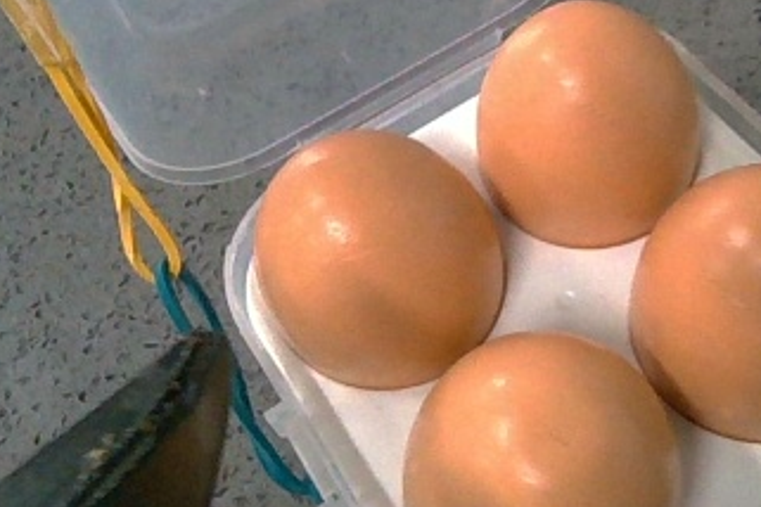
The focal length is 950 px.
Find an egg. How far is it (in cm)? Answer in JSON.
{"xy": [591, 103], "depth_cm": 16.4}
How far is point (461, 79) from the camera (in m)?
0.192
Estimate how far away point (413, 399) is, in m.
0.160
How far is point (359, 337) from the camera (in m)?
0.153
